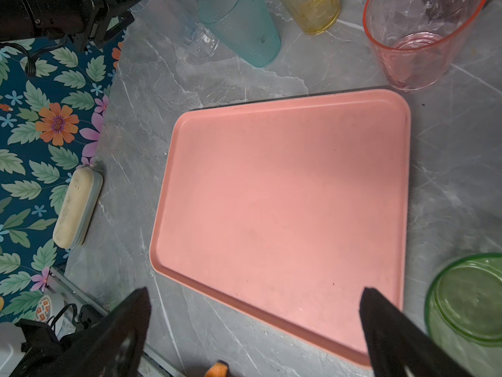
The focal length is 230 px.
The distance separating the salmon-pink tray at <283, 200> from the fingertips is 22.2 centimeters.
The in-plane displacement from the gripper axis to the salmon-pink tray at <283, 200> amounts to 4.6 centimeters right and 8.6 centimeters down.
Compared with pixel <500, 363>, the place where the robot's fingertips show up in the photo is higher.
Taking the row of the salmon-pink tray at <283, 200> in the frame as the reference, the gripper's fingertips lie below it.
